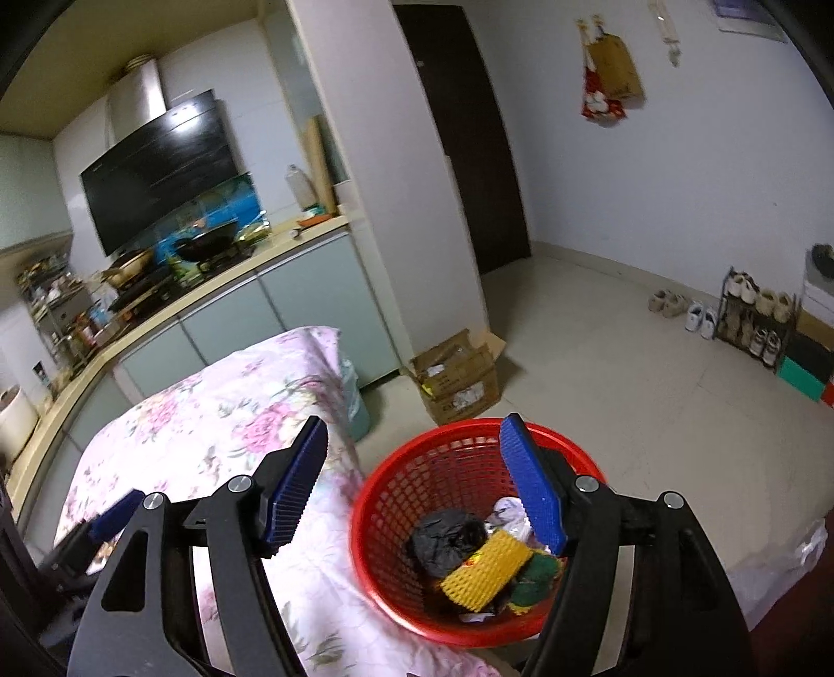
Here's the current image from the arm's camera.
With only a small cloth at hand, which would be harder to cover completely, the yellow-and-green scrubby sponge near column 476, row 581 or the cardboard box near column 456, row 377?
The cardboard box.
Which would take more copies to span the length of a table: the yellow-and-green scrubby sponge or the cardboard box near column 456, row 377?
The yellow-and-green scrubby sponge.
